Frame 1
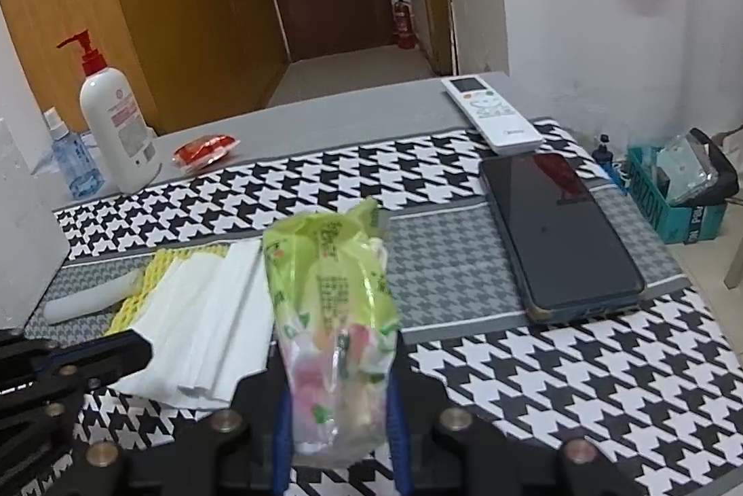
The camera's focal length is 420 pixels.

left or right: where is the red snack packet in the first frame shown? Left
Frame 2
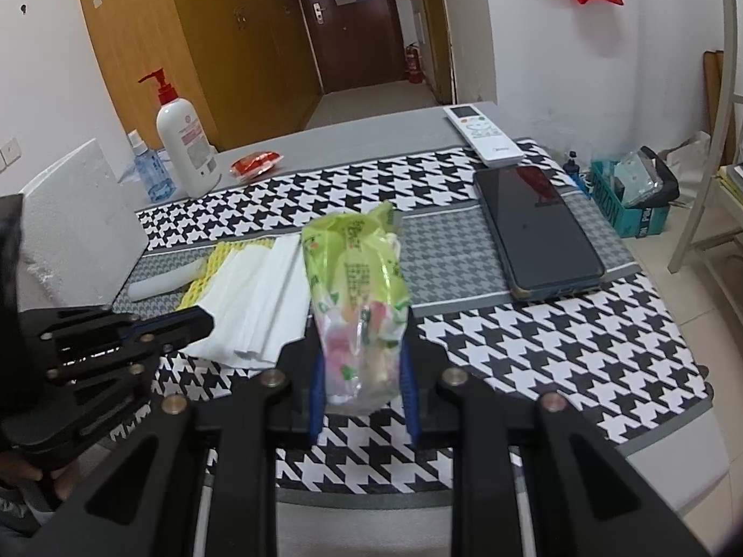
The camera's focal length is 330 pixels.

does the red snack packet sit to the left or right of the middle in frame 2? Left
